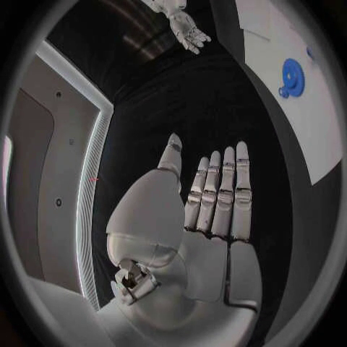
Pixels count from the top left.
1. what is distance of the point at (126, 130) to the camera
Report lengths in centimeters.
It's about 101.3 cm away.
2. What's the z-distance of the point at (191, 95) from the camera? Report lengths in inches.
28.7 in, roughly.
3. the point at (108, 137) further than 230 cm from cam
No.
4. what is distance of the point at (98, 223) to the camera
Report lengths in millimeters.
913 mm from the camera.
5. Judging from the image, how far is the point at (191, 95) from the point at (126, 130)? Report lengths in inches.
It's about 30.4 in.
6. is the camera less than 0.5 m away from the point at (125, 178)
No.
